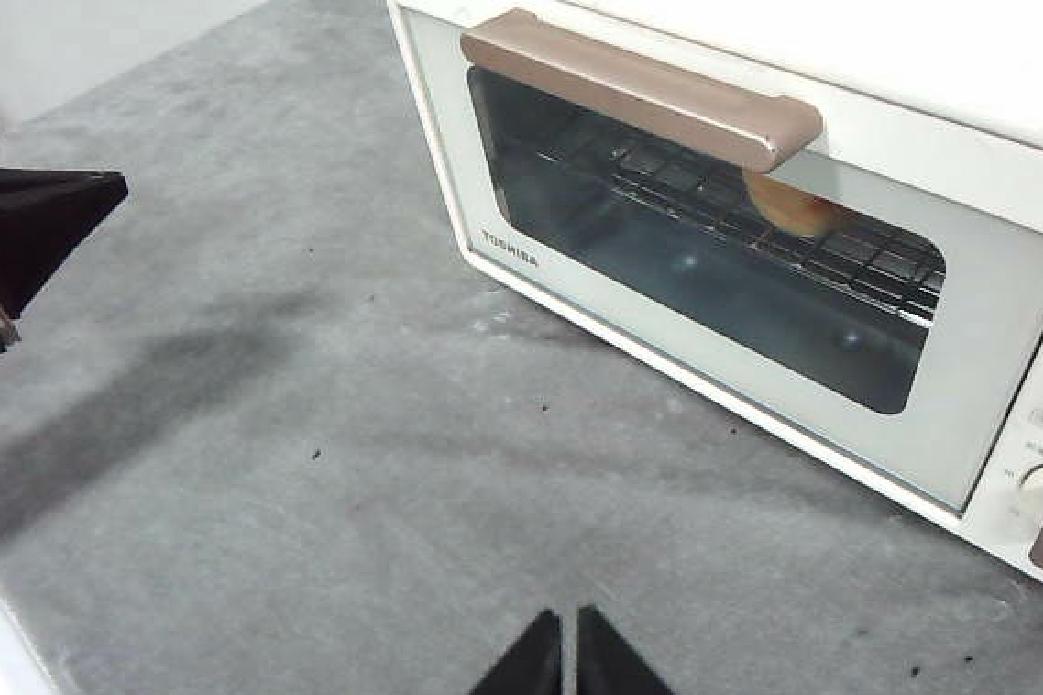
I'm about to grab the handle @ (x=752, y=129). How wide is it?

25 millimeters

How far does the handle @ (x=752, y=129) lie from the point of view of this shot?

247 millimeters

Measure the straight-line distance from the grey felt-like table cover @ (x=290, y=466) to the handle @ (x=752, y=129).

298 millimeters

